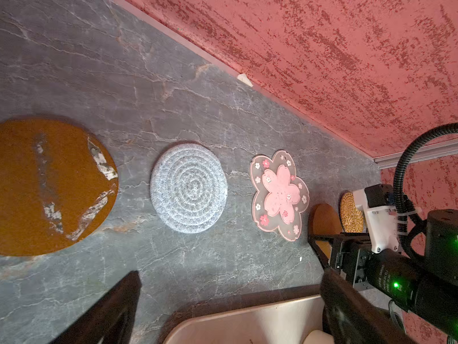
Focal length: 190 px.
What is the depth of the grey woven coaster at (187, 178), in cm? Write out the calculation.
True span ≈ 10.6 cm
Edge pixels: (188, 143), (188, 232)
Span in pixels = 232 - 143 = 89 px
Distance = focal length · true span / span in pixels = 190 · 10.6 / 89 = 22.6 cm
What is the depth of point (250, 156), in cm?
32.5
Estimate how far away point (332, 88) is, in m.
0.40
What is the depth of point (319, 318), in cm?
33.8
